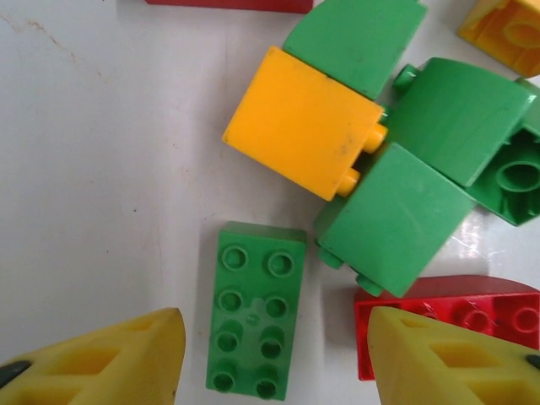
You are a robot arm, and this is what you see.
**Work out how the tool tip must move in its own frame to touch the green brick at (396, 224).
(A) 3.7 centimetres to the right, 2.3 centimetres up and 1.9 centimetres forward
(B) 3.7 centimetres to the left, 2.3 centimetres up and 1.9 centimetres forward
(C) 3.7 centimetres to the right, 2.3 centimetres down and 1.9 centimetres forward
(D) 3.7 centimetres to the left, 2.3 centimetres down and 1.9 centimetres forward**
A

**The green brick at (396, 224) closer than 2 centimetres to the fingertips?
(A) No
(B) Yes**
A

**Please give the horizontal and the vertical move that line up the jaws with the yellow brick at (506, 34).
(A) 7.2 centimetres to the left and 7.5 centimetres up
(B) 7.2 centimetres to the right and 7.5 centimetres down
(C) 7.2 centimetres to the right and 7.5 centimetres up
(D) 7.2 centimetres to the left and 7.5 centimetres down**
C

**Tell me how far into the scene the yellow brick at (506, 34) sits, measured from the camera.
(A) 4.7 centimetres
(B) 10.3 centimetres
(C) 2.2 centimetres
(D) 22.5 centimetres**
B

